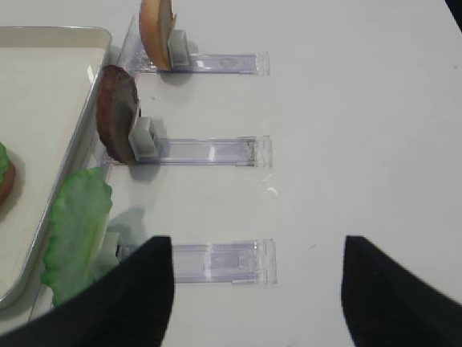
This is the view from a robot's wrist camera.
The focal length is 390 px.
[request] Do I correct left or right to get aligned with the meat patty at [117, 112]?
[reply] Left, I think.
[request] Tell me the distance from the viewpoint to the lettuce at [76, 229]. Round it.
[reply] Approximately 27 cm.
[request] How much left-right adjustment before the fingers are lined up with the lettuce at [76, 229]? Round it.
[reply] Best guess: 12 cm left.
[request] From the fingertips, how far forward (along the gripper axis) is the meat patty at [117, 112]? Round it.
[reply] Something like 24 cm.
